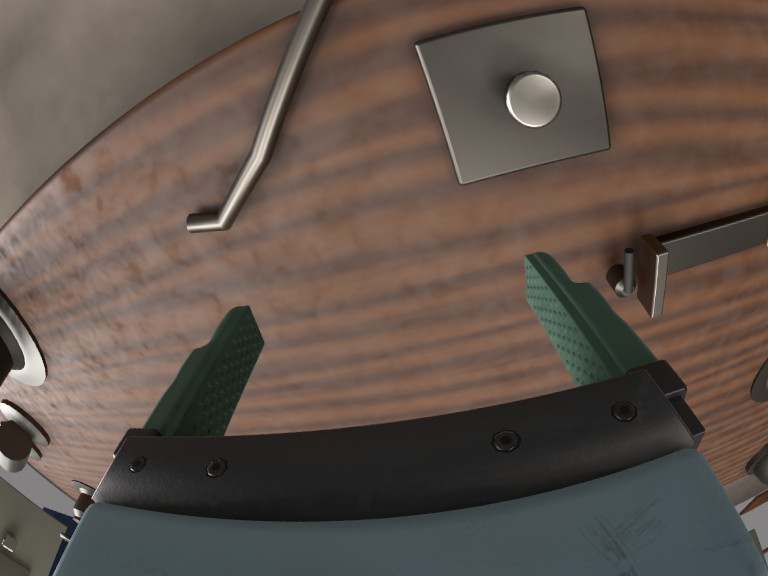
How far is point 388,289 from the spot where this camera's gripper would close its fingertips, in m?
0.315

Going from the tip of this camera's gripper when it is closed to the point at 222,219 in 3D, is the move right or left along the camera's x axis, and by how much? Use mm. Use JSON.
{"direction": "left", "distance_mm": 177}

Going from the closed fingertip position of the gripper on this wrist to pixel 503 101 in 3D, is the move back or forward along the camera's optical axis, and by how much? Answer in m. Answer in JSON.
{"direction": "forward", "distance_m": 0.148}

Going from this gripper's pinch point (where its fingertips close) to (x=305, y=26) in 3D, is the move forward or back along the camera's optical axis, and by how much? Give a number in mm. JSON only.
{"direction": "forward", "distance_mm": 129}

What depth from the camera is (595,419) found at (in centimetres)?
5.4

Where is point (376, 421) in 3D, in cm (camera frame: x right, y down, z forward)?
(-1.3, 22.3, 62.5)

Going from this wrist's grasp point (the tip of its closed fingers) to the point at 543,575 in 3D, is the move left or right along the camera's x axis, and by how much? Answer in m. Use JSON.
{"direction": "right", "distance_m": 0.018}

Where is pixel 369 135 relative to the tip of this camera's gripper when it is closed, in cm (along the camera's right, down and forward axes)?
(-1.5, -15.5, 20.9)

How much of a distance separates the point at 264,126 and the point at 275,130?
0.038 feet

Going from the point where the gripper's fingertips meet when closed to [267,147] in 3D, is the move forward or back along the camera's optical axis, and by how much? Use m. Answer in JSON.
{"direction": "forward", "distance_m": 0.198}

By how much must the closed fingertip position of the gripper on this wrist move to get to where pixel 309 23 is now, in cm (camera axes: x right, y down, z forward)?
(-6.6, -23.5, 12.7)

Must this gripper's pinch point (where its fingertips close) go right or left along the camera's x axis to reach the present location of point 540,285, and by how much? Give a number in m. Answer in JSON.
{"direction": "right", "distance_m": 0.053}

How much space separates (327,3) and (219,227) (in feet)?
0.847

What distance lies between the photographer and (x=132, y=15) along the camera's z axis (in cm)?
90.2

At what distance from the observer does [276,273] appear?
0.461 metres

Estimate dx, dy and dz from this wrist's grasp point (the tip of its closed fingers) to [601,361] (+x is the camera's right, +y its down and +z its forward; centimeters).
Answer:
(5.1, 1.2, -7.0)

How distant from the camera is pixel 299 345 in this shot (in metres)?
0.530

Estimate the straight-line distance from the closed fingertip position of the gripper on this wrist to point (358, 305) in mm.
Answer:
333

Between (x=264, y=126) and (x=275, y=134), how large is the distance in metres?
0.014

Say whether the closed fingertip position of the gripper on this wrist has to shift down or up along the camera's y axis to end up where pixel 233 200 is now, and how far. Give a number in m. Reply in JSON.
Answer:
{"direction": "up", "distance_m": 0.098}
